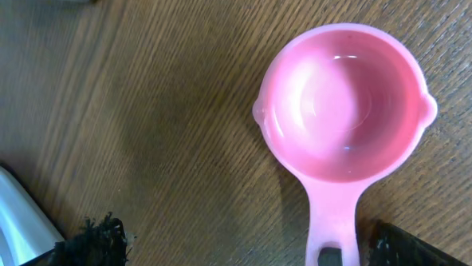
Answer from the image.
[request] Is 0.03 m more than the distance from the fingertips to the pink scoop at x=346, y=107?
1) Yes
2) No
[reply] 2
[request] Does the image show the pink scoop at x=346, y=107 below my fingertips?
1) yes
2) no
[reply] 2
